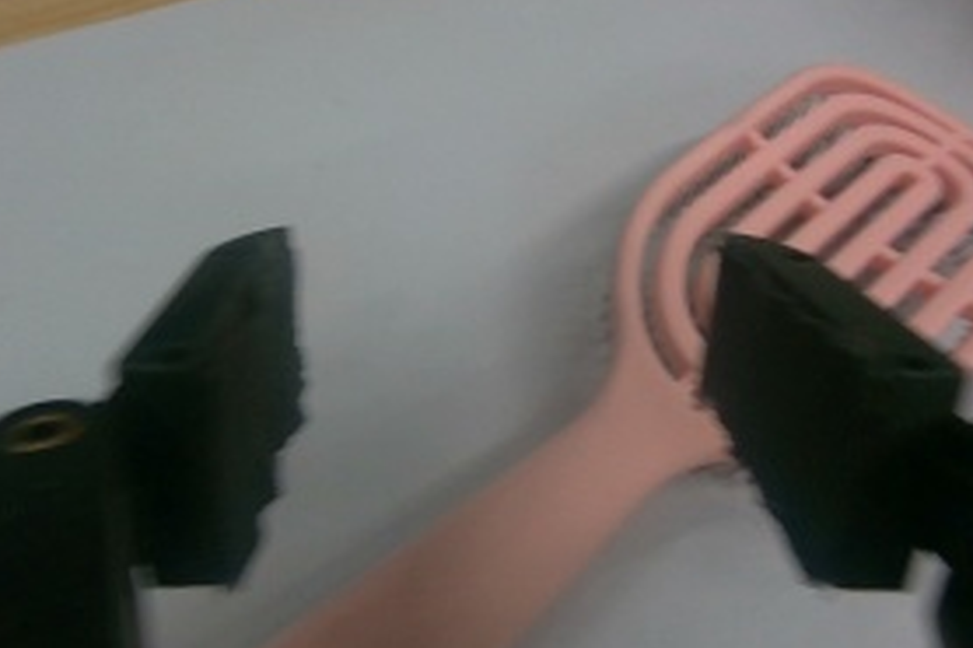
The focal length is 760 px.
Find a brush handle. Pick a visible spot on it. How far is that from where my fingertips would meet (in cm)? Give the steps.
Where the fingertips would meet: at (503, 307), depth ≈ 11.2 cm
Brush handle: at (425, 621), depth ≈ 12.6 cm
Forward = object depth - fingertip depth = 12.6 - 11.2 = 1.4 cm
Right of the fingertips ≈ -1.2 cm
Down from the fingertips ≈ 5.3 cm
Distance = √(forward² + right² + down²) = √(1.4² + (-1.2)² + 5.3²) = 5.6 cm
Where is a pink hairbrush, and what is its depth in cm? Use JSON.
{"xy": [845, 173], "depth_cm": 17.5}
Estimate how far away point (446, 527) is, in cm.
13.4
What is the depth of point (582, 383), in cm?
17.9
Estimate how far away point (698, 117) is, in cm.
22.7
